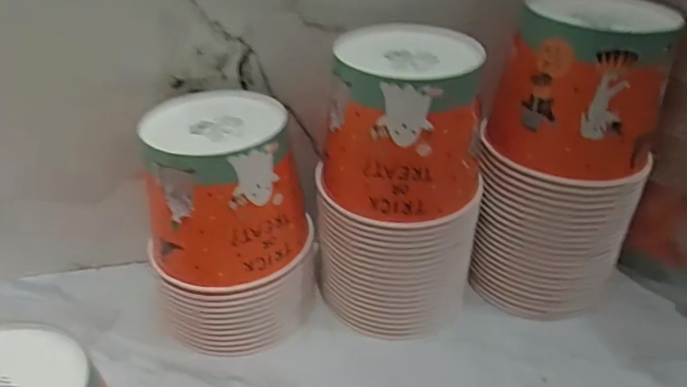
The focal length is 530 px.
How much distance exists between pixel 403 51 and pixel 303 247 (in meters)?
0.210

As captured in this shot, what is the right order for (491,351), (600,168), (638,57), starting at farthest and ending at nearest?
(491,351), (600,168), (638,57)

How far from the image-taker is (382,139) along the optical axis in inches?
17.49

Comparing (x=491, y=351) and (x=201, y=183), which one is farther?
(x=491, y=351)

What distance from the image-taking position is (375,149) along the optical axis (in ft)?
1.478

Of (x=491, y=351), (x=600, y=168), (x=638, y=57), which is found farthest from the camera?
(x=491, y=351)

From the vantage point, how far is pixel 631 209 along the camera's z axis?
0.525m

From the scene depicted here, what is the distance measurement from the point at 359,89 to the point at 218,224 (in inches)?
6.57

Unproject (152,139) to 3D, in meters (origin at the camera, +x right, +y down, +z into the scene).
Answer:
(-0.163, -0.045, 0.453)

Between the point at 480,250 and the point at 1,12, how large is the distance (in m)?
0.737

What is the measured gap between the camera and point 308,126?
1.909 ft

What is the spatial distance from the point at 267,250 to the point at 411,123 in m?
0.176

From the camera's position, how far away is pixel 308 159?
607 mm

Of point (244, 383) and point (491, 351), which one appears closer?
point (244, 383)

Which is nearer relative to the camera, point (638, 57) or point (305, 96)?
point (638, 57)

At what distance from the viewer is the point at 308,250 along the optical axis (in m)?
0.536

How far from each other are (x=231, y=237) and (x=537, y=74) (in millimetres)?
304

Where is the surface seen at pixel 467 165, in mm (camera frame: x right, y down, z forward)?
(109, -25, 471)

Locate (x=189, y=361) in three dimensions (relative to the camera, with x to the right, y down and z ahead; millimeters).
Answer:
(-150, 164, 521)

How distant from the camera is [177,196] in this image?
0.450m

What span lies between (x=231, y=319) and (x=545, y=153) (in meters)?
0.338

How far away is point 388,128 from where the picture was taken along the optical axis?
0.435m

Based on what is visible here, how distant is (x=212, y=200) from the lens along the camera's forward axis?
44.9 centimetres
